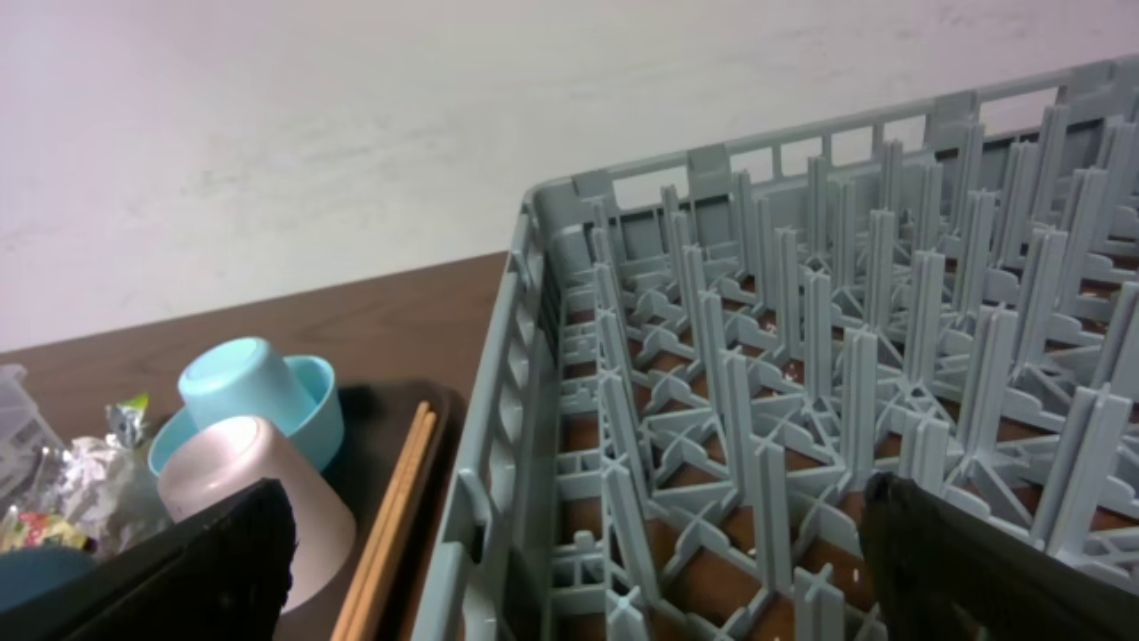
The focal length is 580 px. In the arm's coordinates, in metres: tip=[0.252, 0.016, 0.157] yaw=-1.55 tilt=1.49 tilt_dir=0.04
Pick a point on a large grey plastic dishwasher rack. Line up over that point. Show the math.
Large grey plastic dishwasher rack: pixel (776, 332)
Going straight down, the gripper lands: below the picture
Error right in the picture ≈ 0.102 m
Error up in the picture ≈ 0.261 m
Picture right, in the arm's axes = (cos(yaw), sin(yaw)) = (cos(-1.55), sin(-1.55)) = (0.021, -1.000)
Picture up, in the arm's axes = (-sin(yaw), cos(yaw)) = (1.000, 0.021)
Move = error right × picture right + error up × picture up = 0.102 × (0.021, -1.000) + 0.261 × (1.000, 0.021) = (0.263, -0.097) m
New position = tip + move = (0.252, 0.016) + (0.263, -0.097) = (0.515, -0.081) m
Distance to move = √(0.263² + (-0.097)²) = 0.280 m
Already lined up (within 0.02 m)? 0.280 ≥ 0.02, so no
